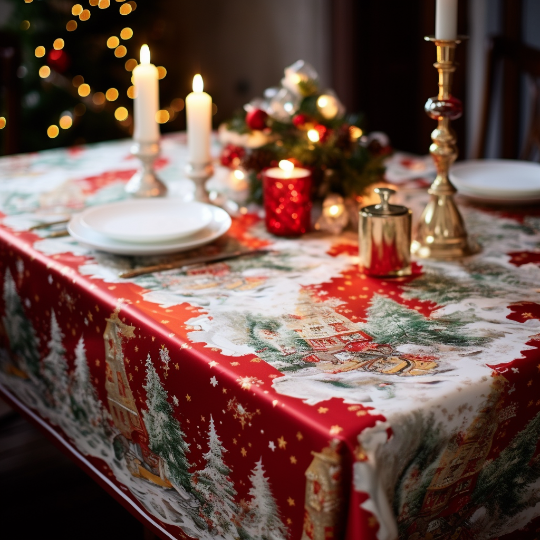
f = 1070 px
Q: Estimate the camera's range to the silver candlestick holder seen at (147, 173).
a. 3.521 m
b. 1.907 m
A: b
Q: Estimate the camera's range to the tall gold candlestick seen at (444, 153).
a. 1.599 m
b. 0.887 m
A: a
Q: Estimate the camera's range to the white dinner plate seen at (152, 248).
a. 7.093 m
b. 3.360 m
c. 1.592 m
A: c
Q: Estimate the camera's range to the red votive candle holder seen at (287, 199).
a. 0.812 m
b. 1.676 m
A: b
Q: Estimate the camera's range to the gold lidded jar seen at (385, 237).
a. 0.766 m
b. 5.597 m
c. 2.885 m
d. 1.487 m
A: d
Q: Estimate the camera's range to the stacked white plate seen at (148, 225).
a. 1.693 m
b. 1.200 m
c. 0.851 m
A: a
